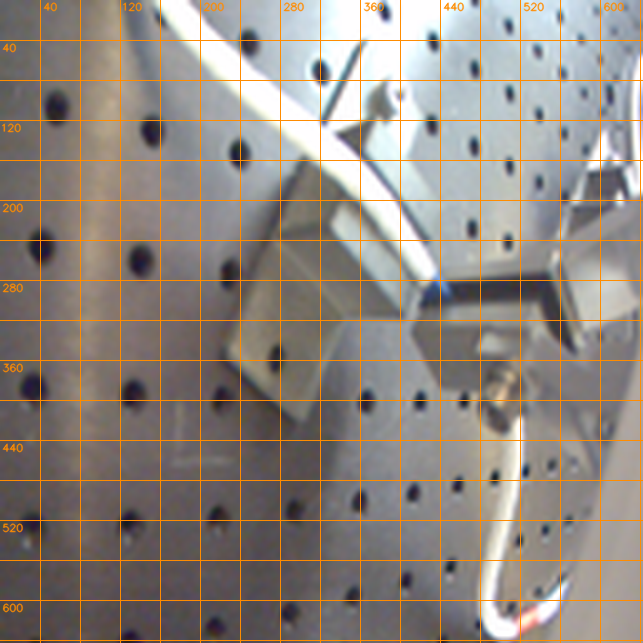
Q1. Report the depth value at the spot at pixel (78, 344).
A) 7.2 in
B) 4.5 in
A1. B

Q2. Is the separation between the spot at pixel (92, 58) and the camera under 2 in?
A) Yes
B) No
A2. B

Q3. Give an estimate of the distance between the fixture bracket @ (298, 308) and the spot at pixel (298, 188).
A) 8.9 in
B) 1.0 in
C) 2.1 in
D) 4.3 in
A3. B

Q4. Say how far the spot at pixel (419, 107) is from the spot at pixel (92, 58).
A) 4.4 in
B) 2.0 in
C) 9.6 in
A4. A

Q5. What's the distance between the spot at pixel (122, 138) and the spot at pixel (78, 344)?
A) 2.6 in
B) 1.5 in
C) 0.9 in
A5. B

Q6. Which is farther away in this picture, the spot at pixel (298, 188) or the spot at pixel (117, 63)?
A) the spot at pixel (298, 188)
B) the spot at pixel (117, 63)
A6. A

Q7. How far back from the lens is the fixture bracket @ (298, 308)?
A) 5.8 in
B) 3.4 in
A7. A

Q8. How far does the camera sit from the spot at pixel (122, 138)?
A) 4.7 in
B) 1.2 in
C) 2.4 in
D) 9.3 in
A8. A

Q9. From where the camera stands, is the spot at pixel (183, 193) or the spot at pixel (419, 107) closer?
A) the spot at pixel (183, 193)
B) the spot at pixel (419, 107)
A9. A

